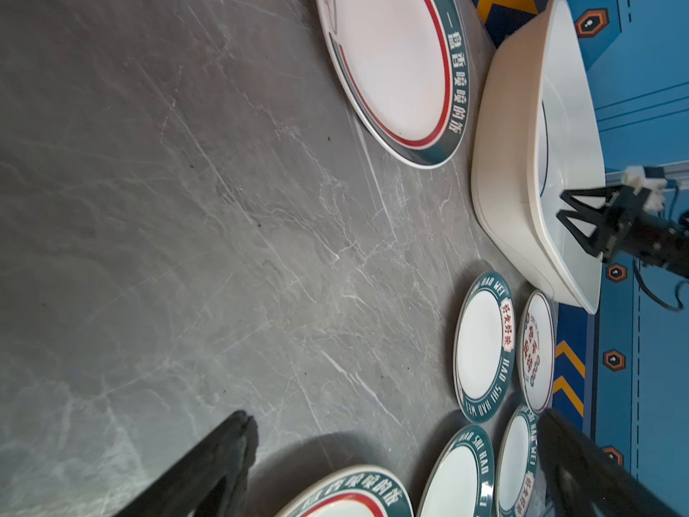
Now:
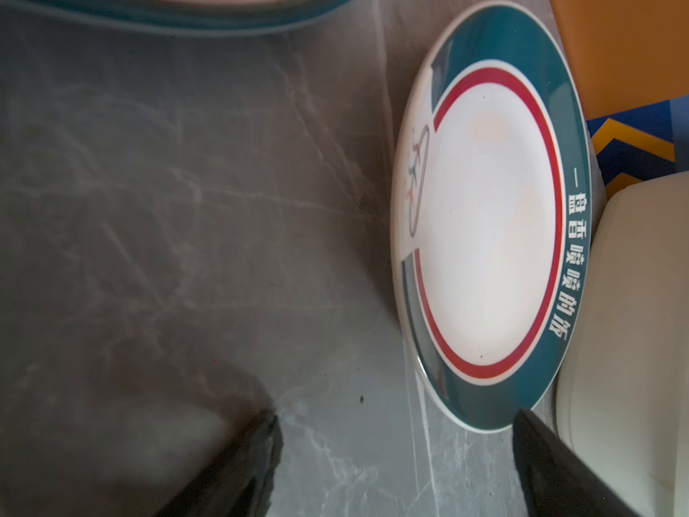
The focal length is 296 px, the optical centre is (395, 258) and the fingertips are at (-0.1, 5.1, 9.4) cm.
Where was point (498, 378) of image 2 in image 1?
[419, 147]
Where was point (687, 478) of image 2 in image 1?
[534, 194]
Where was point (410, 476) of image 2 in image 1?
[369, 198]
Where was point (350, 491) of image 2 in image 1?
[334, 189]
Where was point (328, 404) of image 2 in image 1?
[309, 134]
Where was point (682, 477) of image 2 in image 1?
[531, 193]
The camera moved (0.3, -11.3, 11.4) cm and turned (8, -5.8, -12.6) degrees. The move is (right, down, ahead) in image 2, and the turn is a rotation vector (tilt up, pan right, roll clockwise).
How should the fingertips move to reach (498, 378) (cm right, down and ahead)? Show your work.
Match in image 1: (419, 147)
Lens distortion: small, but non-square pixels can throw off triangulation
Depth ≈ 17.0 cm
Right of the camera ≈ 5.9 cm
Down from the camera ≈ 6.4 cm
Offset = (right, down, depth) - fingertips = (5.9, 6.4, 17.0) - (-0.1, 5.1, 9.4) = (6.0, 1.3, 7.6) cm
Is that point where the fingertips would close? no
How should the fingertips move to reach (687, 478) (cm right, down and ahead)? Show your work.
Match in image 1: (534, 194)
Lens distortion: small, but non-square pixels can throw off triangulation
Depth ≈ 17.5 cm
Right of the camera ≈ 17.3 cm
Down from the camera ≈ 12.2 cm
Offset = (right, down, depth) - fingertips = (17.3, 12.2, 17.5) - (-0.1, 5.1, 9.4) = (17.4, 7.1, 8.1) cm
Is that point where the fingertips would close? no
